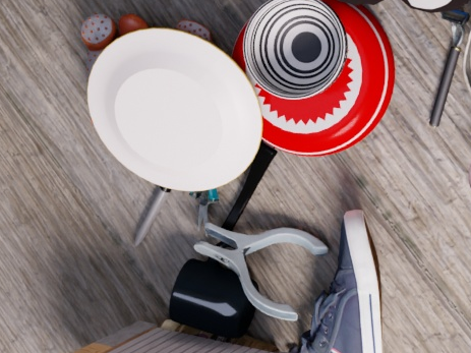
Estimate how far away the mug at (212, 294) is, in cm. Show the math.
Edges: (173, 284), (255, 312)
True size ≈ 11.3 cm
Size in the image = √((255 − 173)² + (312 − 284)²) = 87 px
Focal length ≈ 930 px
Depth = focal length × true size ÷ size in the image = 930 × 11.3 ÷ 87 = 120.8 cm
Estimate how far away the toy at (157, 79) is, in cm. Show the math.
Edges: (87, 85), (226, 85)
True size ≈ 17.9 cm
Size in the image = 226 − 87 = 139 px
Depth = focal length × true size ÷ size in the image = 930 × 17.9 ÷ 139 = 119.8 cm
